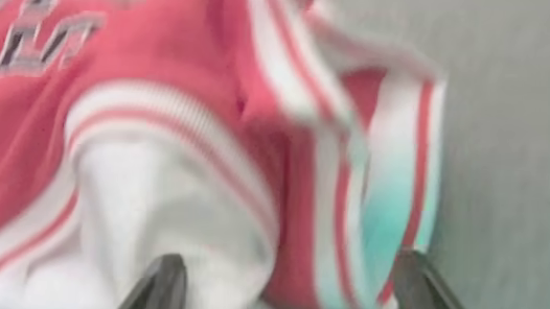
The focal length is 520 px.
Question: What's the camera depth reading for the point at (308, 114)?
[a] 14.0 centimeters
[b] 23.0 centimeters
Answer: [a] 14.0 centimeters

Question: What's the spatial distance between the point at (479, 196) and the point at (506, 118)?
[a] 4.0 centimeters
[b] 8.4 centimeters
Answer: [a] 4.0 centimeters

Question: How far away does the point at (288, 231) sit from the point where this was shot?
[a] 30.2 centimeters
[b] 14.7 centimeters
Answer: [b] 14.7 centimeters

